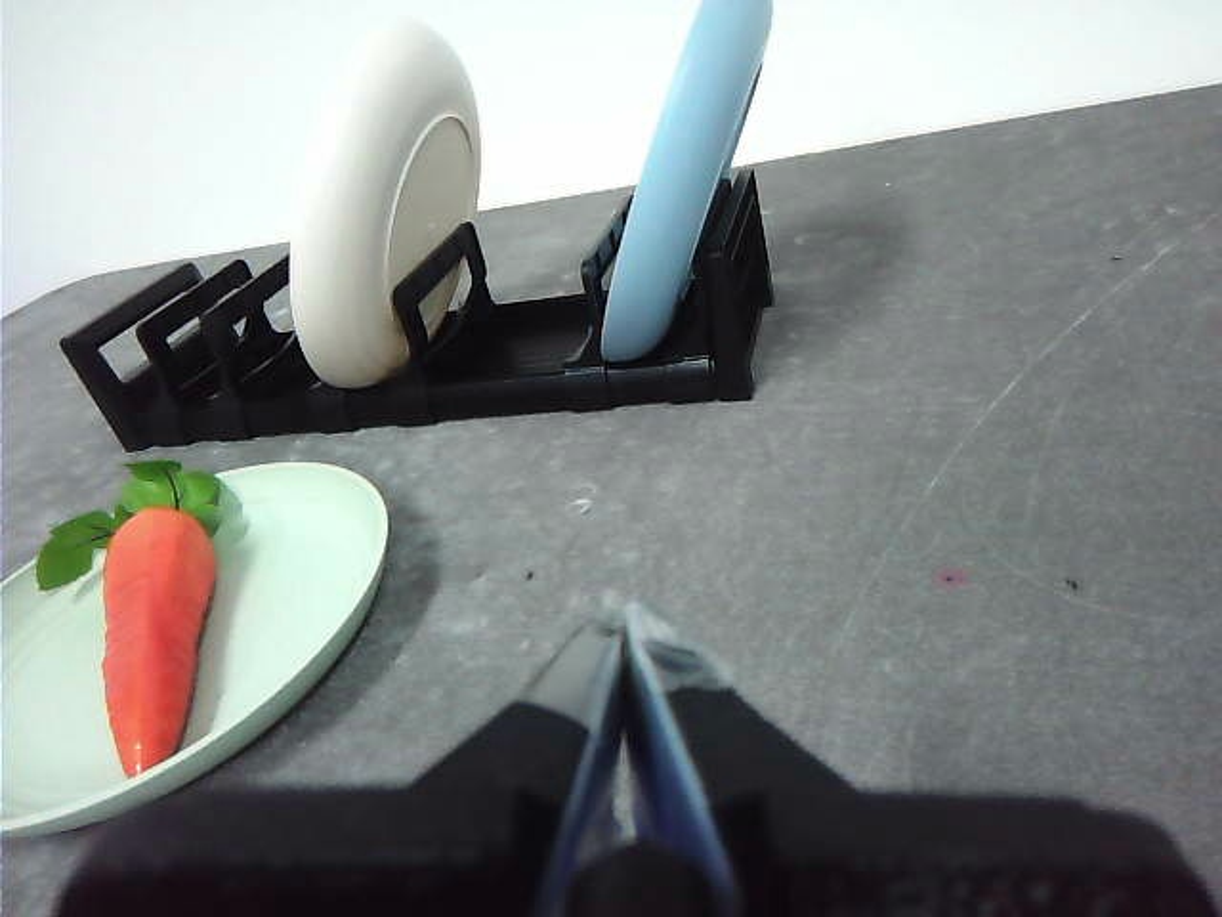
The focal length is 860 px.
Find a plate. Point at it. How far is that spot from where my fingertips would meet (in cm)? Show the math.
Where the fingertips would meet: at (625, 622), depth ≈ 13.4 cm
Plate: at (392, 161), depth ≈ 38.6 cm
Ahead = object depth - fingertip depth = 38.6 - 13.4 = 25.2 cm
Right of the fingertips ≈ -10.4 cm
Down from the fingertips ≈ -15.8 cm
Distance = √(ahead² + right² + down²) = √(25.2² + (-10.4)² + (-15.8)²) = 31.5 cm
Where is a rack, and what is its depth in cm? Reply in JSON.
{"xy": [218, 377], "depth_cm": 54.5}
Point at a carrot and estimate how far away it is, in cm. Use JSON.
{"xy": [159, 574], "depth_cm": 34.9}
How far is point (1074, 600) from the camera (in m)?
0.27
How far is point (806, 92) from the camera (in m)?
0.70
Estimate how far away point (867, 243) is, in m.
0.54
